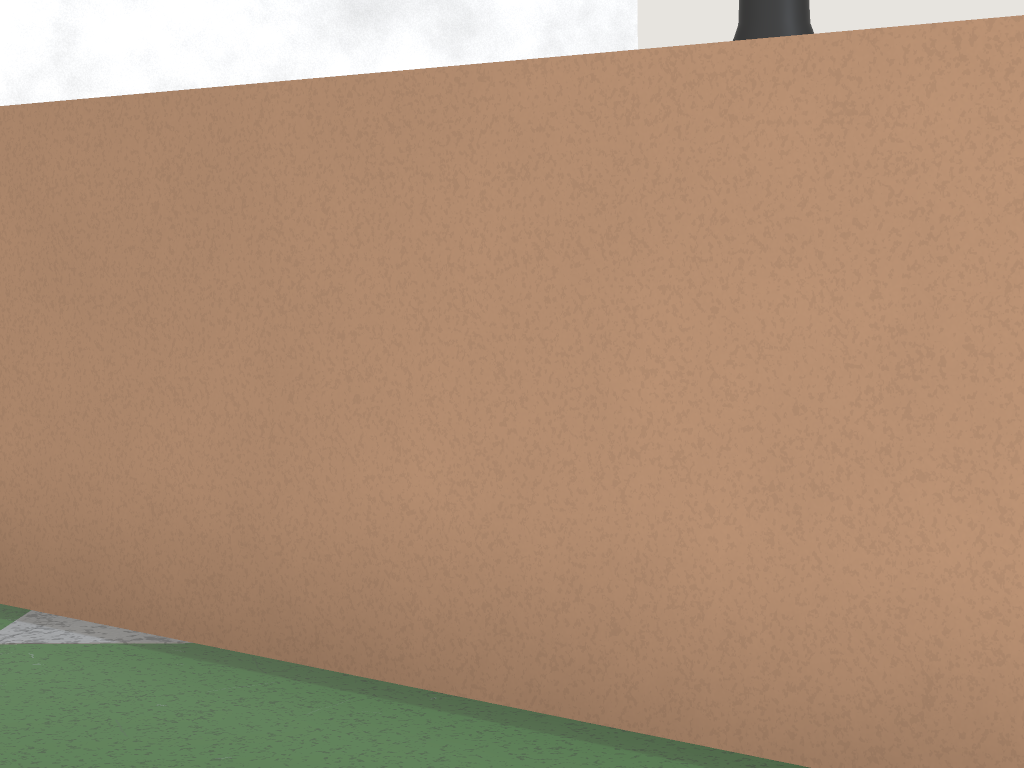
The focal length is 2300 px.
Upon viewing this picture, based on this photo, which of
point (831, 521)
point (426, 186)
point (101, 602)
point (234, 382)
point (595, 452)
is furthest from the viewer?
point (101, 602)

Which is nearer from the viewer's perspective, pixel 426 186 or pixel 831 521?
pixel 831 521

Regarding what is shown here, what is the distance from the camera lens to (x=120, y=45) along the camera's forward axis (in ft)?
3.93

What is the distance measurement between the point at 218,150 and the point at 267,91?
2.1cm

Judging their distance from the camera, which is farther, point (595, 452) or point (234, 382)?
point (234, 382)

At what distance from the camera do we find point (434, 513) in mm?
443

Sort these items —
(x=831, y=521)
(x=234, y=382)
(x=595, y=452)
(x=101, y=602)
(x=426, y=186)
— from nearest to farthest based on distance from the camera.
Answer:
(x=831, y=521), (x=595, y=452), (x=426, y=186), (x=234, y=382), (x=101, y=602)

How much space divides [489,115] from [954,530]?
124 mm

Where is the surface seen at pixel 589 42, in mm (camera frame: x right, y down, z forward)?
(44, -195, 1312)

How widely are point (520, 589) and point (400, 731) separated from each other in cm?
3.6

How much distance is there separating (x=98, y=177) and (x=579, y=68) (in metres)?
0.15

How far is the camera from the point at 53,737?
1.352 feet

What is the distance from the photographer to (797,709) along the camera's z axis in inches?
15.00

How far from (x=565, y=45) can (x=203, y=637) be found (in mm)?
848

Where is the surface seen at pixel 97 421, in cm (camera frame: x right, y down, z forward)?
(-9.4, 0.9, 52.5)

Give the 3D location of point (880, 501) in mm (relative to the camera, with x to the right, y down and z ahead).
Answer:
(59, 19, 366)

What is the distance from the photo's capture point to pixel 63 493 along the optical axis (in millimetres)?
537

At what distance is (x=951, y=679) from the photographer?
358 mm

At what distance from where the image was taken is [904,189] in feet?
1.18

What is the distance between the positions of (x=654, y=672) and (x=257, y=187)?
141mm

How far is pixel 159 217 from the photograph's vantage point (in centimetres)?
50.3

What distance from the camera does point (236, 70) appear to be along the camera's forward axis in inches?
48.19

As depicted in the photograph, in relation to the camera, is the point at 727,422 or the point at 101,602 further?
the point at 101,602
